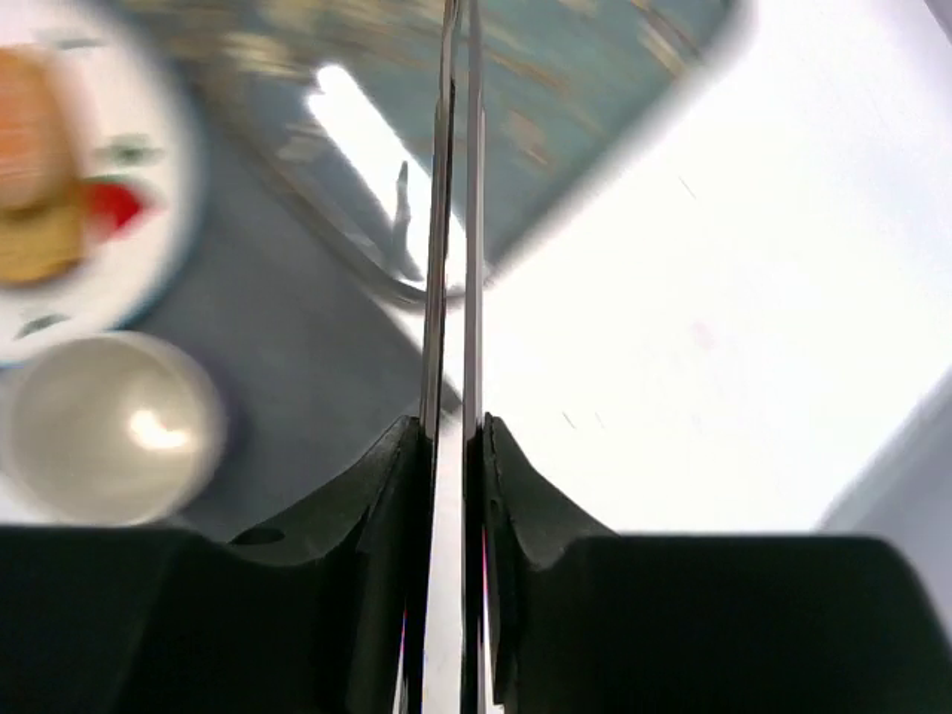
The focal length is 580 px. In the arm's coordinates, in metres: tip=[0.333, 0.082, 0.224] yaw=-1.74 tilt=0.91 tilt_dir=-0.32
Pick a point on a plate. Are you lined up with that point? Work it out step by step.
Plate: at (137, 142)
Going straight down, the gripper lands at: (400, 397)
Offset right in the image: about -0.145 m
Offset up in the image: about 0.138 m
Image right, in the arm's axes = (cos(yaw), sin(yaw)) = (cos(-1.74), sin(-1.74)) = (-0.168, -0.986)
Image up, in the arm's axes = (-sin(yaw), cos(yaw)) = (0.986, -0.168)
Move = offset right * image right + offset up * image up = -0.145 * (-0.168, -0.986) + 0.138 * (0.986, -0.168) = (0.160, 0.120) m
Target = tip + move = (0.333, 0.082) + (0.160, 0.120) = (0.493, 0.202) m
Length of the move = sqrt(0.160^2 + 0.120^2) = 0.200 m
Lined up (within 0.02 m)? 0.200 >= 0.02, so no
